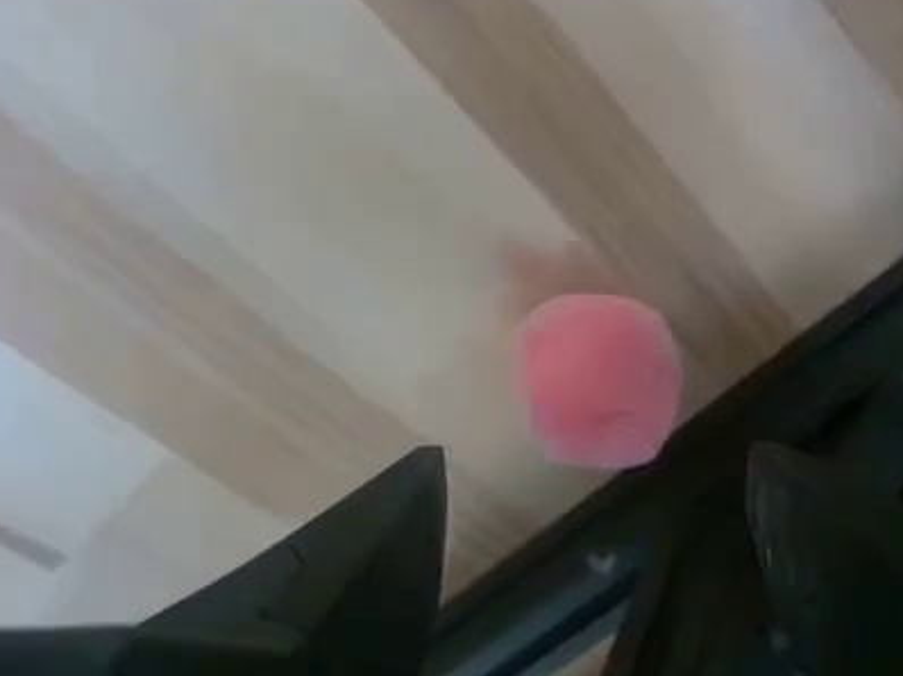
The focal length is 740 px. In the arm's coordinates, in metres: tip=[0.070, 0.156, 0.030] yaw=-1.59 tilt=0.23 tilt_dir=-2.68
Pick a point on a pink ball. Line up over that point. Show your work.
Pink ball: pixel (597, 379)
Where the gripper would land: (575, 383)
Offset right in the picture ≈ 0.004 m
Offset up in the picture ≈ 0.000 m
Picture right, in the arm's axes = (cos(yaw), sin(yaw)) = (cos(-1.59), sin(-1.59)) = (-0.019, -1.000)
Picture up, in the arm's axes = (-sin(yaw), cos(yaw)) = (1.000, -0.019)
Move = offset right · picture right + offset up · picture up = 0.004 · (-0.019, -1.000) + 0.000 · (1.000, -0.019) = (0.000, -0.004) m
New position = tip + move = (0.070, 0.156) + (0.000, -0.004) = (0.070, 0.152) m
Distance to move = √(0.000² + (-0.004)²) = 0.004 m
Lined up before moving (within 0.02 m)? 0.004 < 0.02, so yes
